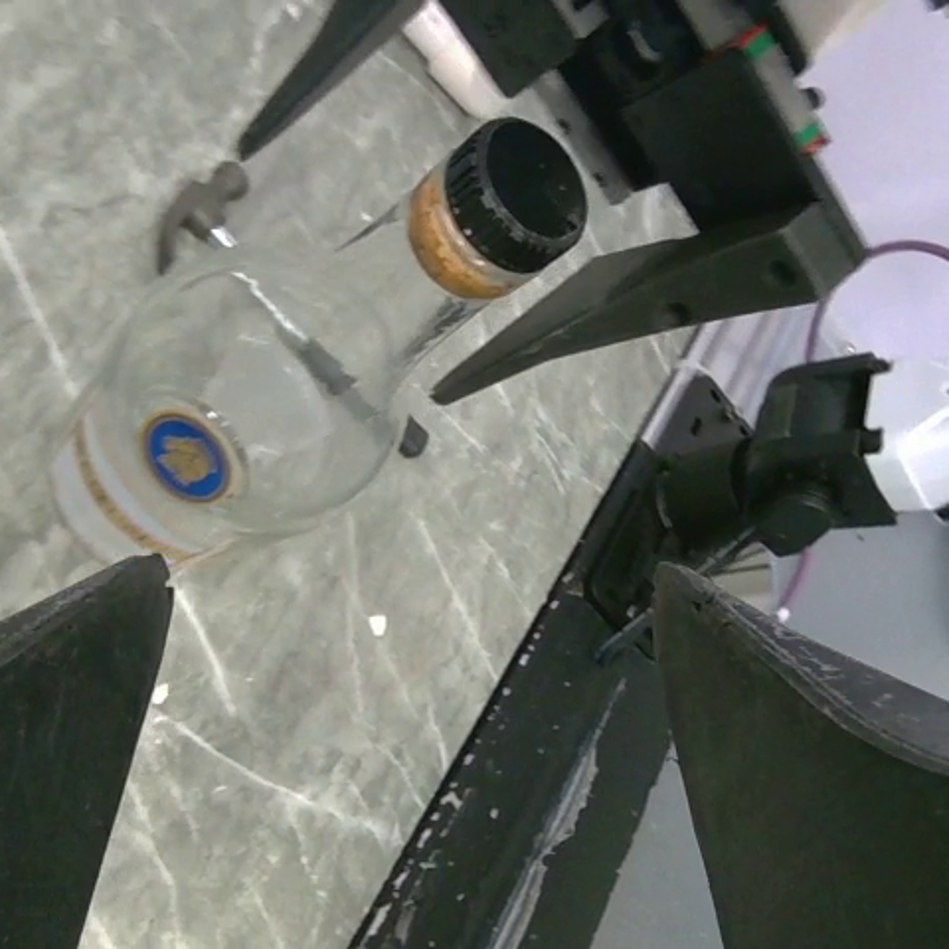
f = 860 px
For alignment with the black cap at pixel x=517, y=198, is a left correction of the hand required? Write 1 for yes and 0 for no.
0
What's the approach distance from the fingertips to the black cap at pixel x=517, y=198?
Around 5.8 cm to go.
